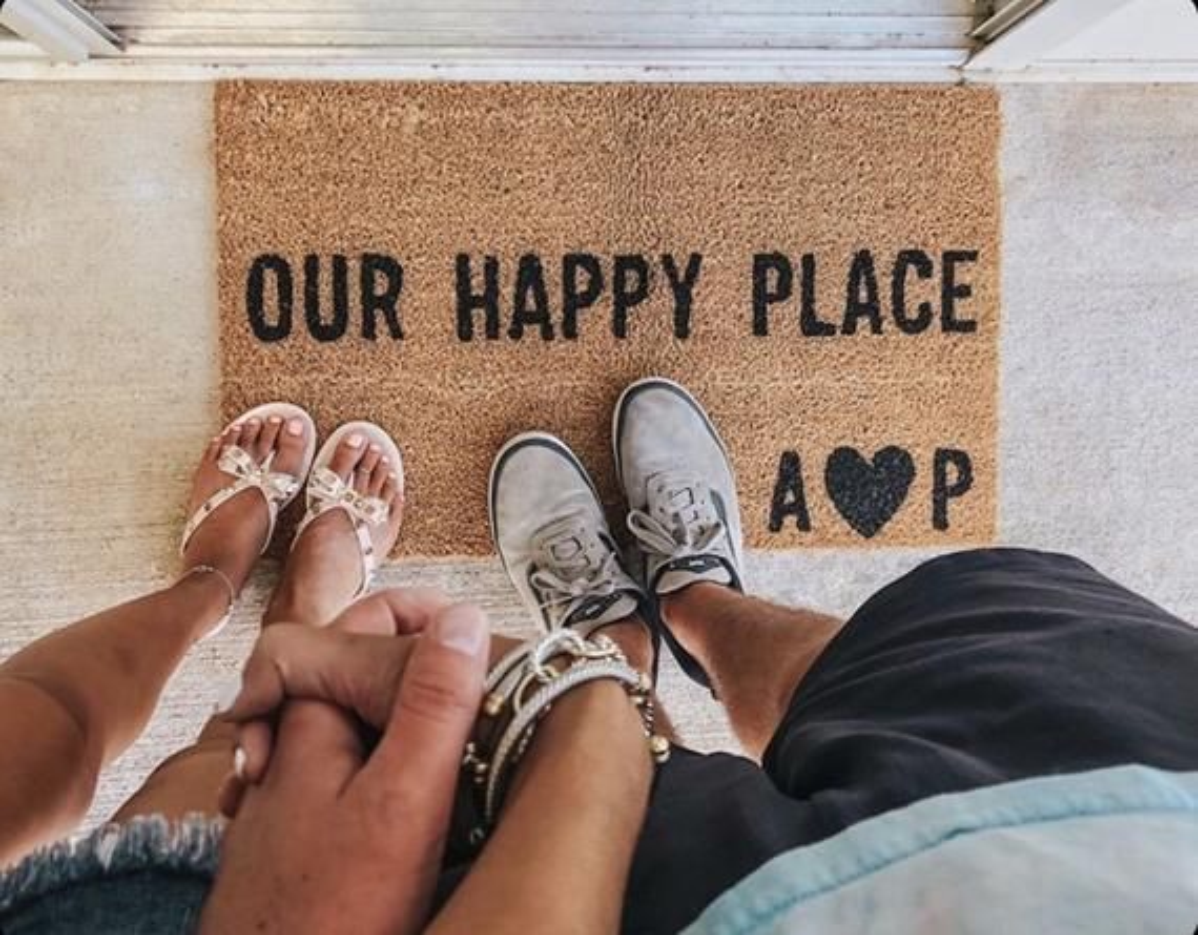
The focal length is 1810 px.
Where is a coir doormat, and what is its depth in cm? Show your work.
Position in the image: (627, 284)
Edges: (223, 234), (993, 328)
Size in the image = sqrt((993 - 223)^2 + (328 - 234)^2) = 776 px
Physical size ≈ 73.3 cm
Distance from the camera = focal length * physical size / size in the image = 1810 * 73.3 / 776 = 171.0 cm
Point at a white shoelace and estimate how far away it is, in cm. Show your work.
Position in the image: (677, 522)
Edges: (629, 526), (719, 520)
Size in the image = sqrt((719 - 629)^2 + (526 - 520)^2) = 90 px
Physical size ≈ 8.6 cm
Distance from the camera = focal length * physical size / size in the image = 1810 * 8.6 / 90 = 173.0 cm
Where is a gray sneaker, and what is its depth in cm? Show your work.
Position in the image: (677, 494)
Edges: (652, 377), (707, 683)
Size in the image = sqrt((707 - 652)^2 + (683 - 377)^2) = 311 px
Physical size ≈ 29.6 cm
Distance from the camera = focal length * physical size / size in the image = 1810 * 29.6 / 311 = 172.3 cm
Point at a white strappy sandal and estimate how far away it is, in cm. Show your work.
Position in the image: (253, 480)
Edges: (204, 637), (291, 404)
Size in the image = sqrt((291 - 204)^2 + (637 - 404)^2) = 249 px
Physical size ≈ 23.0 cm
Distance from the camera = focal length * physical size / size in the image = 1810 * 23.0 / 249 = 167.2 cm
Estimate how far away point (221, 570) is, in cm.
164.4
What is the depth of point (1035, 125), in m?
1.727
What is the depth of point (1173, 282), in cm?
175.6
